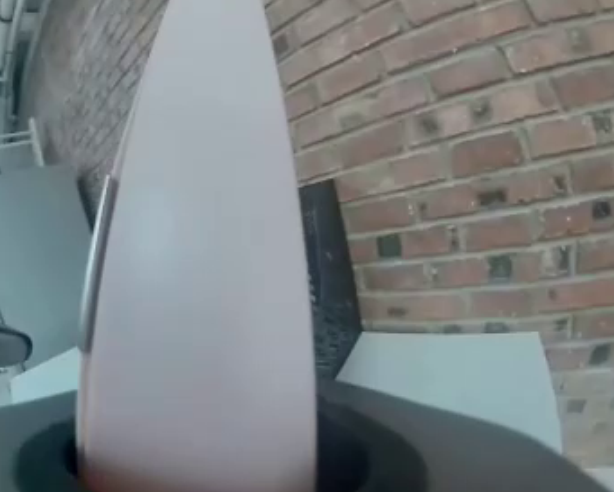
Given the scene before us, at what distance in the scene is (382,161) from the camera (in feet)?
1.500

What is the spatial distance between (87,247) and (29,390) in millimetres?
671

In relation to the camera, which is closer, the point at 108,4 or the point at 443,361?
the point at 443,361

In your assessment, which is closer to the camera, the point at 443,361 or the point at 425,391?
the point at 425,391

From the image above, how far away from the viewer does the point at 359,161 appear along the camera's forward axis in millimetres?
473

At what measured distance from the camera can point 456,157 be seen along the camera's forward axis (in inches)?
16.03

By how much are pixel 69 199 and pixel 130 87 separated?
61.8 cm

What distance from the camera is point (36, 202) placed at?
748mm

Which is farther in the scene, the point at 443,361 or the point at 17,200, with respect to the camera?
the point at 17,200

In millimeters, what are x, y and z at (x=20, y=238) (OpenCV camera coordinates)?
(-1107, -25, 682)

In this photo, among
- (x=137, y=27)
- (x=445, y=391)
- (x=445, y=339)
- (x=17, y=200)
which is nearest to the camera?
(x=445, y=391)

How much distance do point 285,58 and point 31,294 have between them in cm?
120.4

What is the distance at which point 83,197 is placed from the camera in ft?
3.404

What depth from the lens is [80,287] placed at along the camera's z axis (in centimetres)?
88.8

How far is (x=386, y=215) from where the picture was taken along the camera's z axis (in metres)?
0.484

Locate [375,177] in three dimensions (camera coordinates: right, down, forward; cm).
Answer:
(11.9, -11.5, 47.2)

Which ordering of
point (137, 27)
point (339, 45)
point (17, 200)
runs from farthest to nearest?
point (17, 200), point (137, 27), point (339, 45)

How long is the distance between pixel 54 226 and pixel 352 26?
1.240 m

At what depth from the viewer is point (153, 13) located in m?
0.525

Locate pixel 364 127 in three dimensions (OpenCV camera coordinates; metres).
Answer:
(0.103, -0.196, 0.450)

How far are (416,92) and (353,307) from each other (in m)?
0.383

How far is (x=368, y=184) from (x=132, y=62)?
782 millimetres

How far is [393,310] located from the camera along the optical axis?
531 mm
